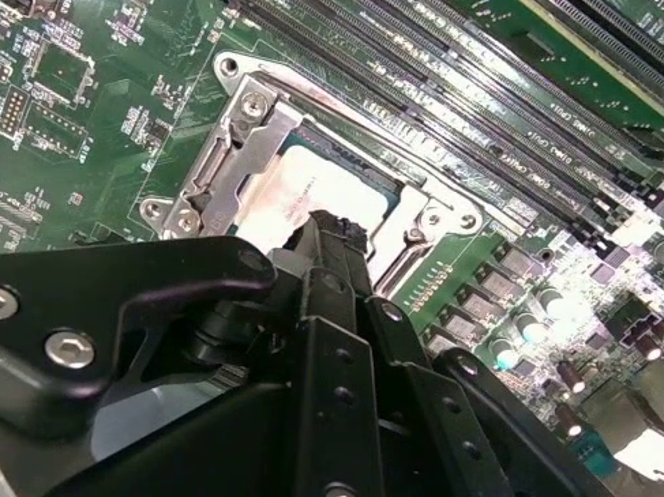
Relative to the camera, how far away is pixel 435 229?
187mm

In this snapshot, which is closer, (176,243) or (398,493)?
(398,493)

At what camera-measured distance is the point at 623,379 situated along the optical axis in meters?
0.219

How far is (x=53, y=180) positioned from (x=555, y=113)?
6.57 inches

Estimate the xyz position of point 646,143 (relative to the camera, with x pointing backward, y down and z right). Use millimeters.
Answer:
(-168, -31, 93)

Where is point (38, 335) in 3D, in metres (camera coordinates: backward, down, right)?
(-0.066, 0.011, -0.037)

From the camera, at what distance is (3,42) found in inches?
6.46

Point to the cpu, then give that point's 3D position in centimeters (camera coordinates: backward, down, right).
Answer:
(314, 191), at (-17.8, -1.8, -0.6)

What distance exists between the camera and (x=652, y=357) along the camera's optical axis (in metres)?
0.201

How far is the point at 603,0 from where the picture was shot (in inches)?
6.15

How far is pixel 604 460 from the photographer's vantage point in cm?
22.4

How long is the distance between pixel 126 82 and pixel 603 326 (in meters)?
0.191

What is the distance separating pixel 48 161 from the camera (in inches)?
7.06

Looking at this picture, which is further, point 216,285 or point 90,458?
point 216,285

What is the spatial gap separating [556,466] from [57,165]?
172 millimetres

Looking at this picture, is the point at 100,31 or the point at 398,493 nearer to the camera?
the point at 398,493

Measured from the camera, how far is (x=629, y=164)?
0.180m

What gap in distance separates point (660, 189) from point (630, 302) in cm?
5.0
